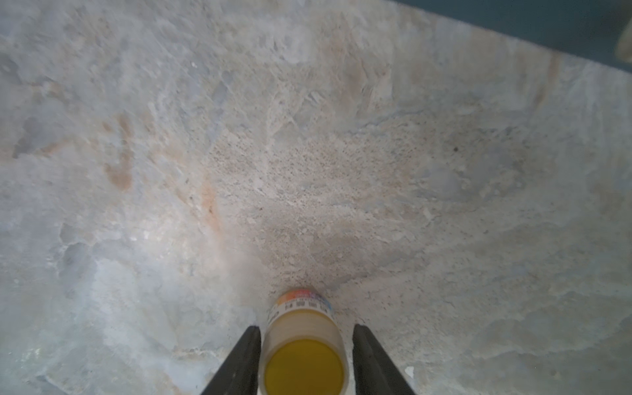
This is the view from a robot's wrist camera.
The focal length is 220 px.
What is the separation between the fingertips and the yellow lid at pixel (304,345)? Say it as you would aloud.
two centimetres

